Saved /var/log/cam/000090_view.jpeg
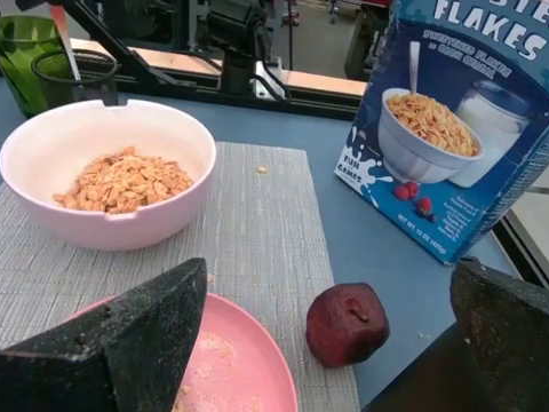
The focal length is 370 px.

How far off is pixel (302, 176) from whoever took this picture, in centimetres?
50.7 cm
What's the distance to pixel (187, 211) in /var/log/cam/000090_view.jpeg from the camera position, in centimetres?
33.3 cm
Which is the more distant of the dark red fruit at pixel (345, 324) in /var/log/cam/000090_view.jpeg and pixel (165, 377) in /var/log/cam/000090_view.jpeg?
the dark red fruit at pixel (345, 324) in /var/log/cam/000090_view.jpeg
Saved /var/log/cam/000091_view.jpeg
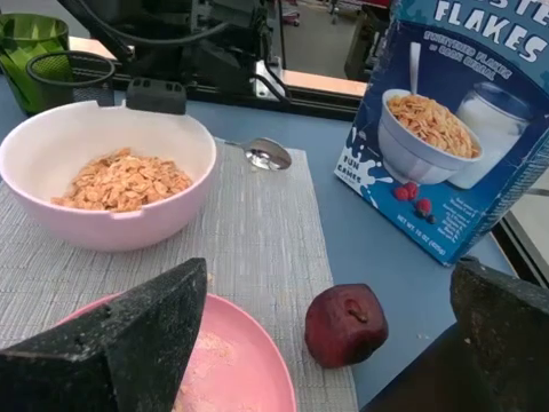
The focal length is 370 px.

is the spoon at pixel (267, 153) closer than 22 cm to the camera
no
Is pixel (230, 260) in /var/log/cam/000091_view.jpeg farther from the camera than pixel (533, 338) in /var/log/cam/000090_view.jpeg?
yes
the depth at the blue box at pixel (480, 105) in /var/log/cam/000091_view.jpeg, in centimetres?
34.0 cm
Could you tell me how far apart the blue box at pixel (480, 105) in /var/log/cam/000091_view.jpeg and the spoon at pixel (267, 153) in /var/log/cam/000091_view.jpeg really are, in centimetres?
27.8 cm
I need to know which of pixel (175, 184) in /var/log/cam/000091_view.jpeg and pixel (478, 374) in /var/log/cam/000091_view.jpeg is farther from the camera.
pixel (175, 184) in /var/log/cam/000091_view.jpeg
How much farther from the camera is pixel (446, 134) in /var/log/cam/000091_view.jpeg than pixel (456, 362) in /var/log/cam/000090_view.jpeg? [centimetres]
20.5 cm
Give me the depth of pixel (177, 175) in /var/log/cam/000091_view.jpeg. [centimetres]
40.0 cm
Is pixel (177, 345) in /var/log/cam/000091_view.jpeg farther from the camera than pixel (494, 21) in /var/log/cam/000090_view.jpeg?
no
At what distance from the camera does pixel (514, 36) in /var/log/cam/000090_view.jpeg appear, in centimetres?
30.4 cm
